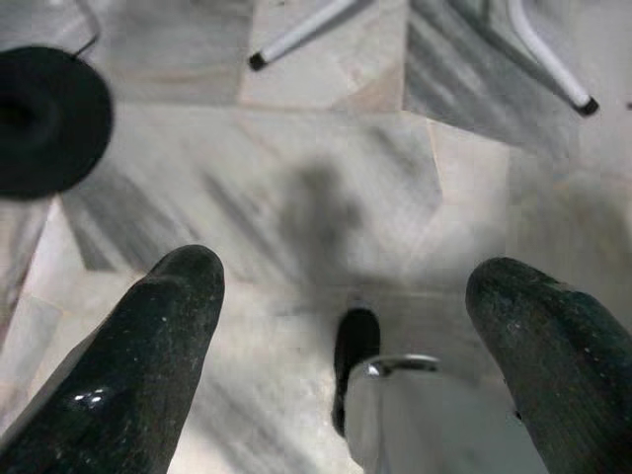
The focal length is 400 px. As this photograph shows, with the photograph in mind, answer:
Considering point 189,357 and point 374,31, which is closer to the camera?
point 189,357

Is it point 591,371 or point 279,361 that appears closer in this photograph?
point 591,371

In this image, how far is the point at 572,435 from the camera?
0.065 m

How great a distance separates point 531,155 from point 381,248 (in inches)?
12.21

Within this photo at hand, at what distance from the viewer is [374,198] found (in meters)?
0.683

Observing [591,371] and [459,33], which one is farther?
[459,33]

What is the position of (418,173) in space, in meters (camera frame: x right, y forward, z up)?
(0.171, 0.689, 0.113)

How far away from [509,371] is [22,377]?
0.792 meters

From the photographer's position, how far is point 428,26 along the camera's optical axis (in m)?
0.725

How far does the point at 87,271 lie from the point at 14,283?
4.99 inches

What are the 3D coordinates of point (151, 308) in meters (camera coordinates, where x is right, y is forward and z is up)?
(-0.028, 0.068, -0.012)

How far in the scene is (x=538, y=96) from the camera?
0.704 meters

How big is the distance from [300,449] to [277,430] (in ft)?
0.149

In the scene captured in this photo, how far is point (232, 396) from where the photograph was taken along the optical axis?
631mm

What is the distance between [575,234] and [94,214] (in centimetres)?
82.1

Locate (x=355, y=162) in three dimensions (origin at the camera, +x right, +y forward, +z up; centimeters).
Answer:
(6.3, 69.3, 13.2)

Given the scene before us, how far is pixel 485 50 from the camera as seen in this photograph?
71.7 cm

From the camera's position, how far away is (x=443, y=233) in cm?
67.2

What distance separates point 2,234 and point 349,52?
0.688 m

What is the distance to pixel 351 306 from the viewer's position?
653 mm

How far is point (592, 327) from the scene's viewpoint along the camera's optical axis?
67 millimetres
